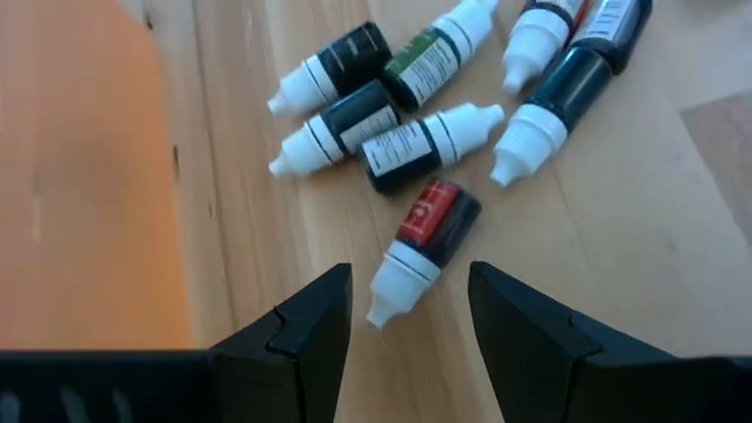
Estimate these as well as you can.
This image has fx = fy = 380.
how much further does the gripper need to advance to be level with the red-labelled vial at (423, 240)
That'd be 0.005 m.
